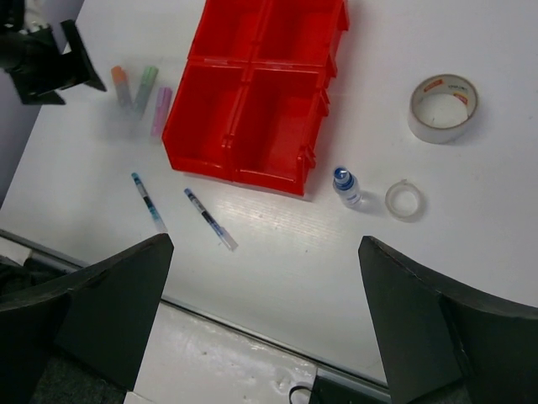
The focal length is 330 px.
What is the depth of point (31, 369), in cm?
6.7
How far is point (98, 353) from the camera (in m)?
0.09
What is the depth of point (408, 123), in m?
0.49
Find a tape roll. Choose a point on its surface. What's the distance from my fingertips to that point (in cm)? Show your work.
Where the fingertips would meet: pixel (263, 242), depth ≈ 14.9 cm
Tape roll: pixel (450, 84), depth ≈ 45.3 cm
Ahead = object depth - fingertip depth = 45.3 - 14.9 = 30.4 cm
Right of the fingertips ≈ 24.8 cm
Down from the fingertips ≈ -17.8 cm
Total distance = √(ahead² + right² + down²) = √(30.4² + 24.8² + (-17.8)²) = 43.1 cm
